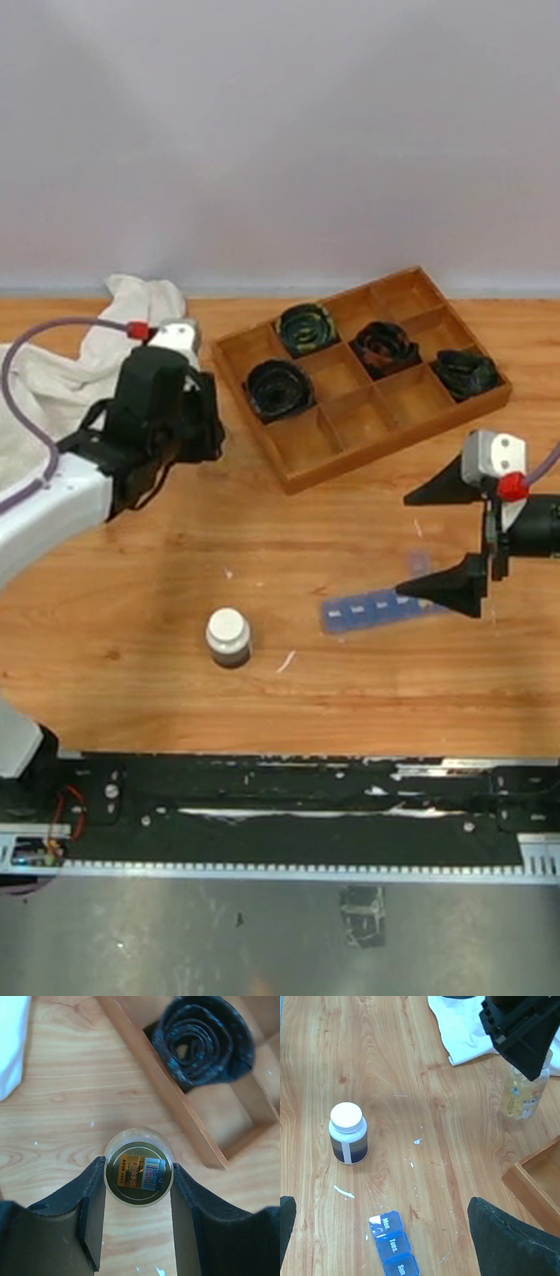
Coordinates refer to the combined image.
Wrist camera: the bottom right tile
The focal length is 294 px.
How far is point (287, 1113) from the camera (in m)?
0.464
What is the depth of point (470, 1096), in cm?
50.4
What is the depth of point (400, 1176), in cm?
42.5
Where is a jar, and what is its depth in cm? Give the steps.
Pixel: (521, 1093)
Edge pixels: (510, 1077), (544, 1088)
Apparent size = sqrt((544 - 510)^2 + (1088 - 1077)^2) = 36 px
True size ≈ 4.5 cm
Distance from the camera = focal length * true size / apparent size = 294 * 4.5 / 36 = 36.8 cm
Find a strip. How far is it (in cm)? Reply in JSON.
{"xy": [395, 1246], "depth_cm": 35.5}
